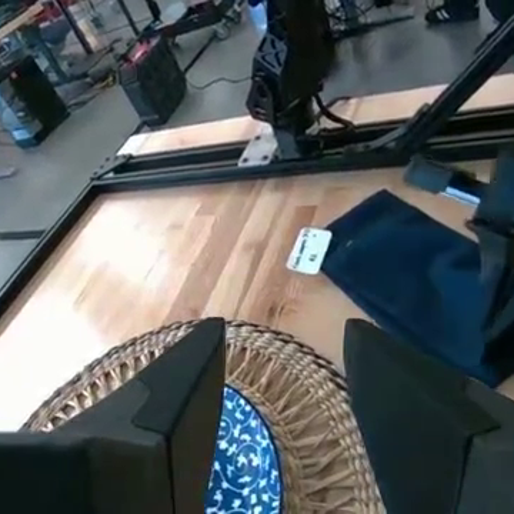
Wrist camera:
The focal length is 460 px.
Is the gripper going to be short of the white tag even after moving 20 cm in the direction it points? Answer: yes
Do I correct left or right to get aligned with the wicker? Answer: right
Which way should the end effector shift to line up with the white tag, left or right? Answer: right
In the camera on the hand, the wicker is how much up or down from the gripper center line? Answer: 17.5 cm down
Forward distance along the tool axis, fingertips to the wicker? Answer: 24.4 cm
